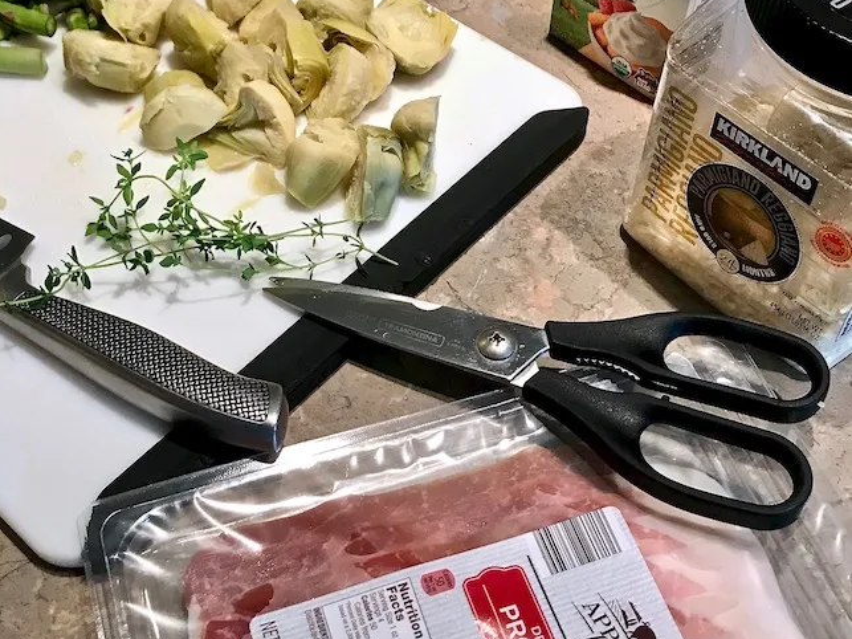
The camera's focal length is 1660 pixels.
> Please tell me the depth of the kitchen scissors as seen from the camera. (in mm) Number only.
576
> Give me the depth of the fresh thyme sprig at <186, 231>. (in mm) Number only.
646
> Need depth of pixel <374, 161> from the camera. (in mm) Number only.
652
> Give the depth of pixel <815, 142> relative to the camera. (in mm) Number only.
555
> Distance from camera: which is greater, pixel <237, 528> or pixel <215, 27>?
pixel <215, 27>
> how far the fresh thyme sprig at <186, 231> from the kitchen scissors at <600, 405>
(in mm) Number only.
177
